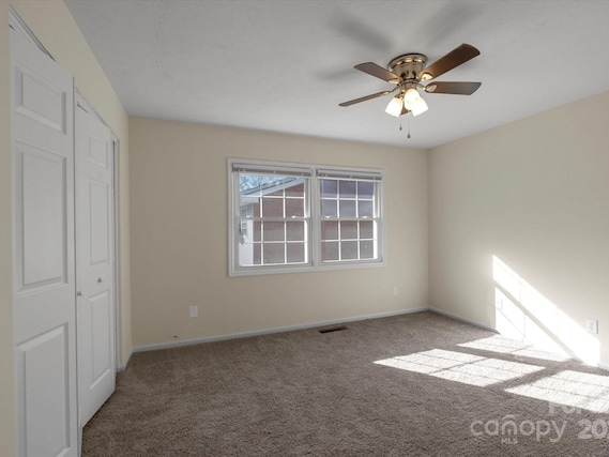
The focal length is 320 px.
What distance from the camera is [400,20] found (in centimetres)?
187

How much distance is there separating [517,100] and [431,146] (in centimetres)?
181

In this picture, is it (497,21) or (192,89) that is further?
(192,89)

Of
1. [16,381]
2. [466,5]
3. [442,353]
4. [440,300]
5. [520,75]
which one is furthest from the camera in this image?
[440,300]

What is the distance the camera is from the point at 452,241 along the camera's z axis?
4.57 meters

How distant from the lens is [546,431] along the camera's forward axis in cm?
201

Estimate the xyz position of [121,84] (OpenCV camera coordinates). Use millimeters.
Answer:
(-1537, -1217, 2759)

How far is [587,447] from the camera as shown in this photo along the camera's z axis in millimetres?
1845

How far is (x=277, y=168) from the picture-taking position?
4150 millimetres

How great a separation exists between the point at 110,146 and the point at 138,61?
2.68 feet

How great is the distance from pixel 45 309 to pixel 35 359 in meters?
0.21

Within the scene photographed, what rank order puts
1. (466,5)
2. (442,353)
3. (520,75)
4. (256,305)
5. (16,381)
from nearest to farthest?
(16,381) → (466,5) → (520,75) → (442,353) → (256,305)

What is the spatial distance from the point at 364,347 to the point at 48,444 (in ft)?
9.05

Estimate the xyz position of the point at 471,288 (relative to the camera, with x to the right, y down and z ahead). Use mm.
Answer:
(2273, 815, 4260)

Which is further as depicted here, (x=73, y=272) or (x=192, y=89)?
(x=192, y=89)

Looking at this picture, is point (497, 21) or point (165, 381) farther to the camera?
point (165, 381)

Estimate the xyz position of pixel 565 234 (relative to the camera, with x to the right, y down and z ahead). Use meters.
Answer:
(2.65, 0.07, 3.14)

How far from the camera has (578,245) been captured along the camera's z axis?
3038 mm

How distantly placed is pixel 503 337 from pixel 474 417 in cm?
199

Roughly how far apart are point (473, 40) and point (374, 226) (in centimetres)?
301

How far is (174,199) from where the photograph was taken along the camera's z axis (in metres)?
3.70

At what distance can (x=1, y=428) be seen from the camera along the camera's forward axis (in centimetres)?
120

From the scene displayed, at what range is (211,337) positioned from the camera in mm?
3814
